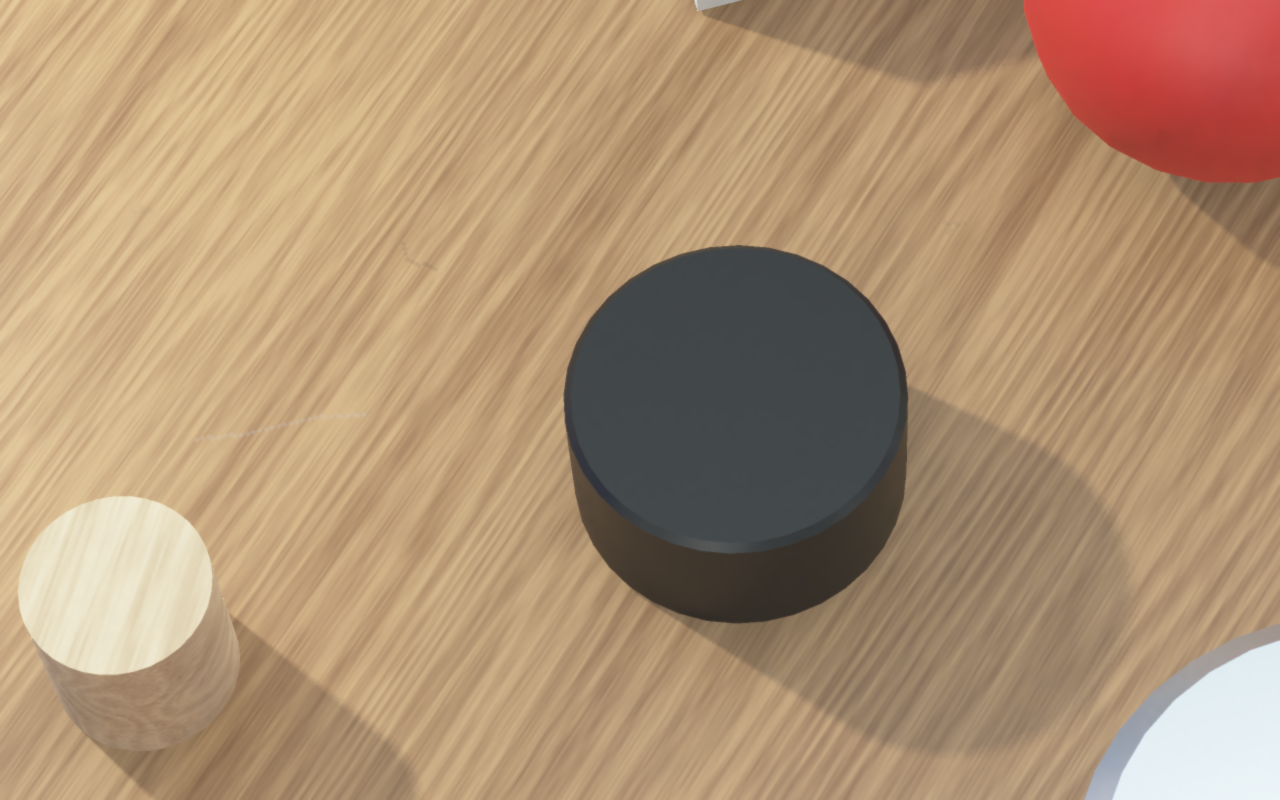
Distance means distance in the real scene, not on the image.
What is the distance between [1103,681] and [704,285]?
85 millimetres

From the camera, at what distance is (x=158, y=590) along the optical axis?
1.961ft

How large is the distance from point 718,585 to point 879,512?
0.088 ft

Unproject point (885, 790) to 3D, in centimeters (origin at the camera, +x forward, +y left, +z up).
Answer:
(61.0, -3.7, -5.8)

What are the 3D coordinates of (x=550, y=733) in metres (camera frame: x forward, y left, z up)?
(0.617, 0.014, -0.050)

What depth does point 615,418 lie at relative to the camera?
609 millimetres

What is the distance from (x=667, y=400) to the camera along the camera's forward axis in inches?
24.00

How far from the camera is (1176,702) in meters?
0.58

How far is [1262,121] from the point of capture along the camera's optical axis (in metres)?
0.61

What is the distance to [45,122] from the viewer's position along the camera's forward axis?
67.0 cm

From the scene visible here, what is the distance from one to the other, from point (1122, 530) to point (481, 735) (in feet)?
0.34

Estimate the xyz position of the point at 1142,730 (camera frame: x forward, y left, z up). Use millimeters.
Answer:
(576, -71, -47)

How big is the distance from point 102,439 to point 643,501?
0.311 feet

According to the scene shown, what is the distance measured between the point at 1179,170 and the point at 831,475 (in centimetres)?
7.8

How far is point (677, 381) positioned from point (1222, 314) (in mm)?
93

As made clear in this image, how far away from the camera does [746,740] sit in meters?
0.61

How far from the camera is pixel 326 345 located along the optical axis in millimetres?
649

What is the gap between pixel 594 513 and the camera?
61.5 cm
